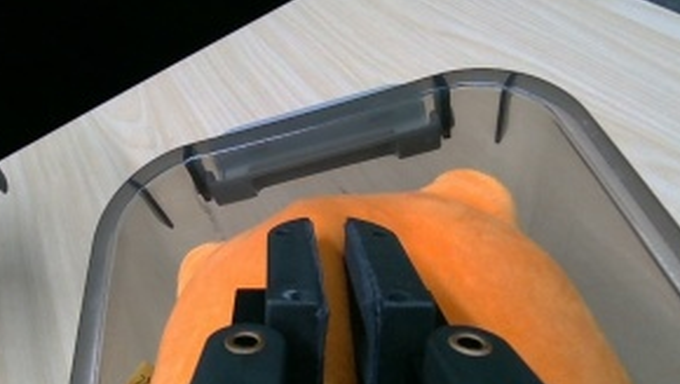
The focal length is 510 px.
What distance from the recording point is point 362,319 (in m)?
0.08

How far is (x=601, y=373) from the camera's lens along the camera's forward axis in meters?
0.09

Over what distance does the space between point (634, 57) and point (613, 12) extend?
0.165 ft

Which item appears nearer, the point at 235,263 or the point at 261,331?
the point at 261,331

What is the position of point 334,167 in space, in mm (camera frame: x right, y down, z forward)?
(-3, -9, 201)

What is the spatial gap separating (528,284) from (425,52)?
32.5 cm

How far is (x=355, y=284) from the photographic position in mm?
90

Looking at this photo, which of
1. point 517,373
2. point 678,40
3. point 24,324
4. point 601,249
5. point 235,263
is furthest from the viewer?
point 678,40

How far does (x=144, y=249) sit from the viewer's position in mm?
177

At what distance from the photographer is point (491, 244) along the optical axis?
0.12 meters

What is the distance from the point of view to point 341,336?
9.0cm

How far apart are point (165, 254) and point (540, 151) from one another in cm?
13.9

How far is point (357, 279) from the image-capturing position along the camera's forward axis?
0.292ft

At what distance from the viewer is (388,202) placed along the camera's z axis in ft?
0.46

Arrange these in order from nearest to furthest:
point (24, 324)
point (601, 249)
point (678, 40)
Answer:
1. point (601, 249)
2. point (24, 324)
3. point (678, 40)

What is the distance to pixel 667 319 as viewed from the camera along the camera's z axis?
13.6cm

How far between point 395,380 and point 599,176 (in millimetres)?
103

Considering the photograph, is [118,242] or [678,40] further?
[678,40]

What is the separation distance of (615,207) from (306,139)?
0.10 meters

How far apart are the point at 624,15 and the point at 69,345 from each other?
436 millimetres

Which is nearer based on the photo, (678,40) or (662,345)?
(662,345)

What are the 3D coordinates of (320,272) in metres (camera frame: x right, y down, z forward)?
(-0.003, 0.013, 0.082)

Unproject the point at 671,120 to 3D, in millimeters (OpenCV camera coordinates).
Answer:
(192, -41, 325)
